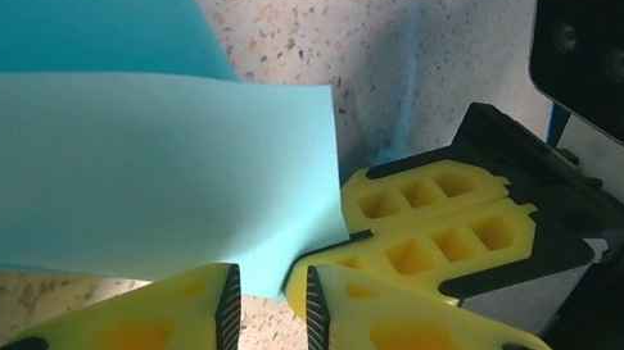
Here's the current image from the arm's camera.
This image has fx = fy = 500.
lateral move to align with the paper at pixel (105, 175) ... left: 3.0 centimeters
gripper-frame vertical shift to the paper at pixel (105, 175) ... up: 2.2 centimeters
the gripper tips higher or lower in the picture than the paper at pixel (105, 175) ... lower
